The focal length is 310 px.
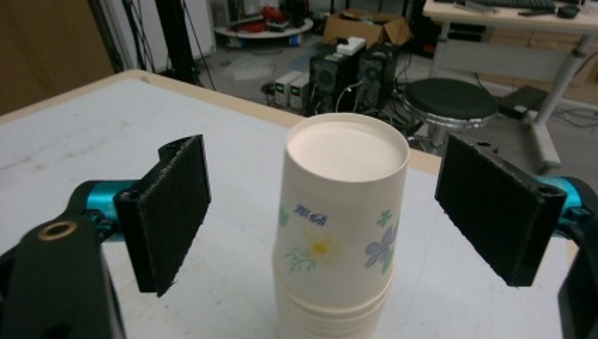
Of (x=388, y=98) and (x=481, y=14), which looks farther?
(x=388, y=98)

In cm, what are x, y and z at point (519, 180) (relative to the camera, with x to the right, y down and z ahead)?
(5.4, 0.3, 7.5)

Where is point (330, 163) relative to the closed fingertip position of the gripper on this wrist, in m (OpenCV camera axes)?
(0.005, -0.009, 0.025)

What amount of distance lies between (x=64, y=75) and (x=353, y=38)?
5.185 feet

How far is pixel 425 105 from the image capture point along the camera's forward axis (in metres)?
1.023

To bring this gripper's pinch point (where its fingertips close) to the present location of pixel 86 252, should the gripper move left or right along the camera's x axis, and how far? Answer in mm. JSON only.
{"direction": "left", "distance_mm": 49}

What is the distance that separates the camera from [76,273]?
2.11 inches

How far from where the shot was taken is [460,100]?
3.393 feet

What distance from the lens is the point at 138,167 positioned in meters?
0.419

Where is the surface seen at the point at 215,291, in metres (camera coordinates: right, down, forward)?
(-0.076, 0.111, 0.277)

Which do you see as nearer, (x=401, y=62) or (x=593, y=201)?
(x=593, y=201)

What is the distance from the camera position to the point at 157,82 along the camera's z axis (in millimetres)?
685

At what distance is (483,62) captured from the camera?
159.3 centimetres

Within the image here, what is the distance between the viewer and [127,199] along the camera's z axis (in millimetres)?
68

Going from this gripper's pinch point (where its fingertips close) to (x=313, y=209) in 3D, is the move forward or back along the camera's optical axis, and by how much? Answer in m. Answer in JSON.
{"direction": "forward", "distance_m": 0.020}

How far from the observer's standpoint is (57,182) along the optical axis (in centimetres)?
39.3

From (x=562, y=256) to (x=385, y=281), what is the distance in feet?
0.852

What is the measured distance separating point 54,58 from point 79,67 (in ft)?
0.386

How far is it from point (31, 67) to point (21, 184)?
60.85 inches

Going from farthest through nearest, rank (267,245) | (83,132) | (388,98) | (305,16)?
(305,16) > (388,98) > (83,132) > (267,245)

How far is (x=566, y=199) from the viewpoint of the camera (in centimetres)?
7.5

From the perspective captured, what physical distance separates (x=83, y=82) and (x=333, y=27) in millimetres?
1849

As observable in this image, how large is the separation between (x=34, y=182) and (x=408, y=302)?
467 mm

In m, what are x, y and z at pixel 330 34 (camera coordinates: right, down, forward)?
(0.268, -1.134, 2.584)

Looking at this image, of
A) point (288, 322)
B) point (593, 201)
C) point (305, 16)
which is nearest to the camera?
point (593, 201)

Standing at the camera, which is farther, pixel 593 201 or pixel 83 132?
pixel 83 132

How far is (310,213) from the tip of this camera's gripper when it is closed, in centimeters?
2.5
